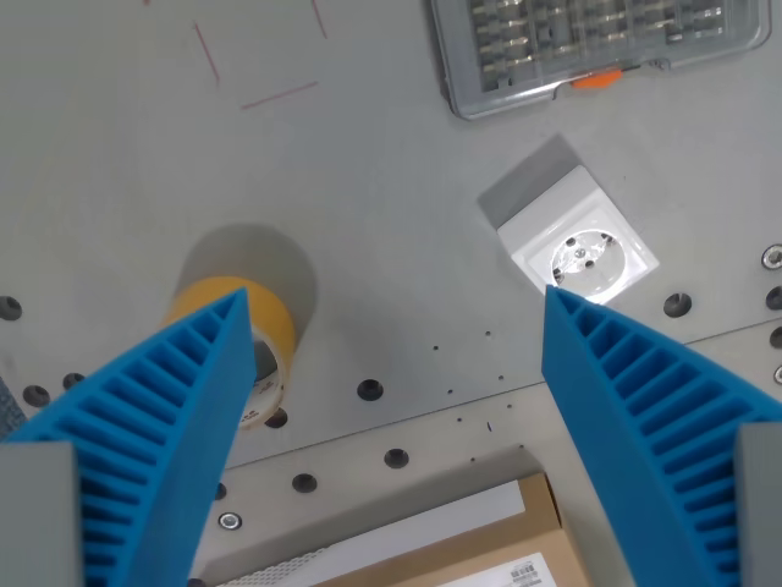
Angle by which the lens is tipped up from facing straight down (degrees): 25
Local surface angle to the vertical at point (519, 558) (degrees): 87
